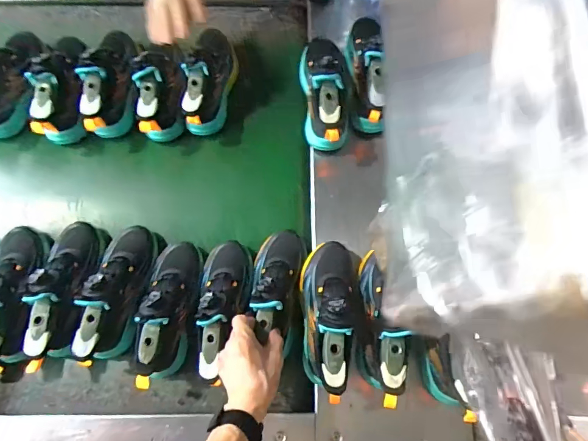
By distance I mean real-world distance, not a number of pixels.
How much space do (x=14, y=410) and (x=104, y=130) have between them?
1.599 ft

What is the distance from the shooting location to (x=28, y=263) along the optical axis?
0.687 m

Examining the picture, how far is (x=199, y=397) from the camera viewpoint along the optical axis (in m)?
0.646

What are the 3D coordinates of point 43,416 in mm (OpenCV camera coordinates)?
(-386, 301, 622)

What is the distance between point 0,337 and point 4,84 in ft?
1.530

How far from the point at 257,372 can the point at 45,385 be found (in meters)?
0.423

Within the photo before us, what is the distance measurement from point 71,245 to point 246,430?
1.422ft

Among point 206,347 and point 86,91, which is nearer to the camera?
point 206,347

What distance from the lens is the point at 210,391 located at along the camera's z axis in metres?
0.654

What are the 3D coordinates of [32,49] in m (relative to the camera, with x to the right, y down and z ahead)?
(-0.541, -0.355, 0.835)

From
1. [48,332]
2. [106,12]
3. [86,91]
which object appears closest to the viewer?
[48,332]

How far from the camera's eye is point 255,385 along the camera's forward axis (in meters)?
0.507

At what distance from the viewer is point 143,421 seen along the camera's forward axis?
2.065 feet

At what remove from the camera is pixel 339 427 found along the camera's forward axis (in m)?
0.610

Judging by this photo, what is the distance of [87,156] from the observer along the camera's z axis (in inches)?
31.39

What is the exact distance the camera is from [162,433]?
0.619 meters

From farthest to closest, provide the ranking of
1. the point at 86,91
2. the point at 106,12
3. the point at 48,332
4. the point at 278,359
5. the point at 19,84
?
1. the point at 106,12
2. the point at 19,84
3. the point at 86,91
4. the point at 48,332
5. the point at 278,359

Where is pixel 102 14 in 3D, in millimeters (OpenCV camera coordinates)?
(-424, -457, 894)

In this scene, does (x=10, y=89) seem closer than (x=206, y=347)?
No

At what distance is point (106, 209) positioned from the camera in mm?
761

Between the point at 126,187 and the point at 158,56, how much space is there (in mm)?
250

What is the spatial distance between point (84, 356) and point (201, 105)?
17.29 inches

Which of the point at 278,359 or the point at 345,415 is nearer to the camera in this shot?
the point at 278,359
